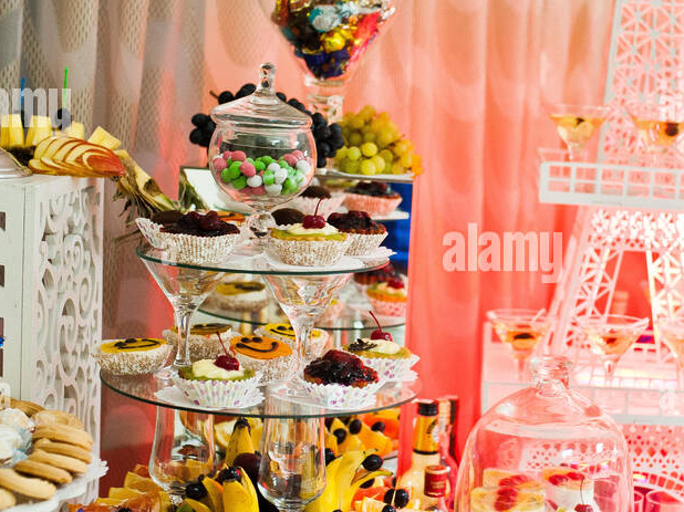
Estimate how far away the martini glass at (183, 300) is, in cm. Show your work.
Edges: (207, 269), (175, 366)
Physical size: about 16.2 cm
Apparent size = sqrt((207 - 175)^2 + (366 - 269)^2) = 102 px
Focal length: about 1180 px
Depth = focal length * physical size / apparent size = 1180 * 16.2 / 102 = 187.4 cm
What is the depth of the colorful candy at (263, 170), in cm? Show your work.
Edges: (214, 171), (313, 171)
Physical size: about 15.1 cm
Apparent size = 313 - 214 = 99 px
Depth = focal length * physical size / apparent size = 1180 * 15.1 / 99 = 180.0 cm
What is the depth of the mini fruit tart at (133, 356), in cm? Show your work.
Edges: (94, 356), (172, 356)
Physical size: about 12.0 cm
Apparent size = 172 - 94 = 78 px
Depth = focal length * physical size / apparent size = 1180 * 12.0 / 78 = 181.5 cm
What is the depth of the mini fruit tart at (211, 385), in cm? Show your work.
Edges: (174, 382), (259, 377)
Physical size: about 12.3 cm
Apparent size = sqrt((259 - 174)^2 + (382 - 377)^2) = 85 px
Depth = focal length * physical size / apparent size = 1180 * 12.3 / 85 = 170.8 cm
